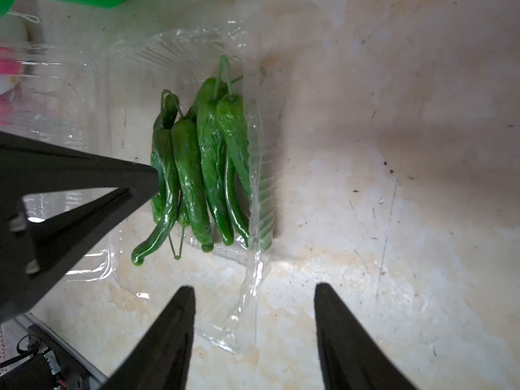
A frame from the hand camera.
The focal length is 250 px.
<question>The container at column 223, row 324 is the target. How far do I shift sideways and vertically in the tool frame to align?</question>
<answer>2.5 cm to the left and 13.0 cm down</answer>
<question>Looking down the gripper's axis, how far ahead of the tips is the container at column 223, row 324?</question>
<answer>7.6 cm</answer>
